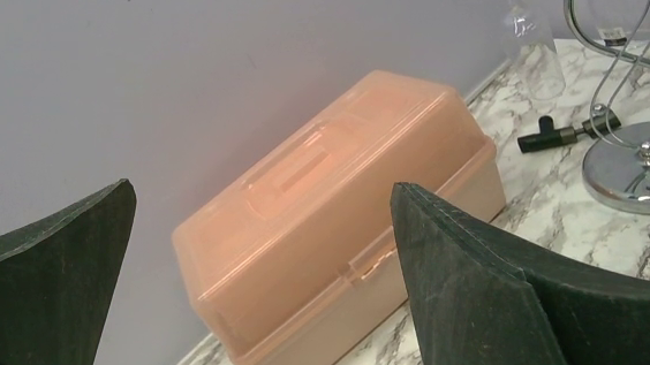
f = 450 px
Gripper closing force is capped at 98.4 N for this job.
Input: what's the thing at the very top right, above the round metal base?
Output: curved metal tube and wire
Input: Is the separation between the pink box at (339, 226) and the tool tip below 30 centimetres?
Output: no
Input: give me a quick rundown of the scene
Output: A peach-coloured plastic case with a closed lid sits on a white marble-patterned surface against a plain grey wall, and the view is tilted. To the right are a clear bottle-like item, a black tubular part and a chrome stand with a round base. Two dark gripper fingers stick up into the foreground.
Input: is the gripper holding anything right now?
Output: nothing, the jaws are open
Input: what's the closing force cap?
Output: 98.4 N
